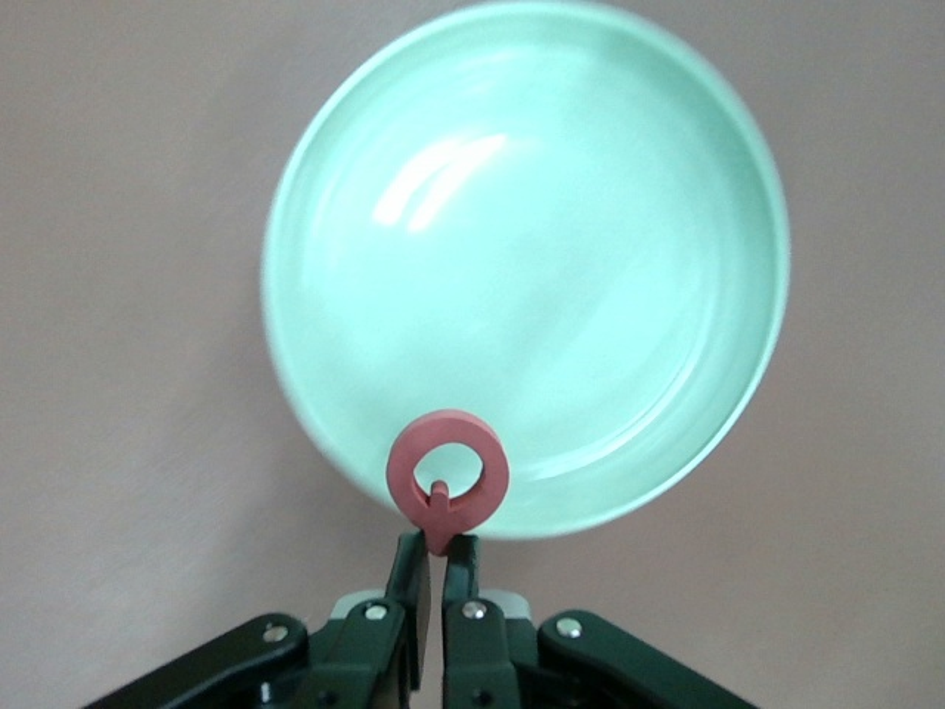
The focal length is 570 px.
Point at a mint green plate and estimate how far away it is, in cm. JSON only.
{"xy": [529, 222], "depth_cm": 23.0}
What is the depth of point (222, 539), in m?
0.25
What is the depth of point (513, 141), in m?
0.22
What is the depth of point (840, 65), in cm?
23.1
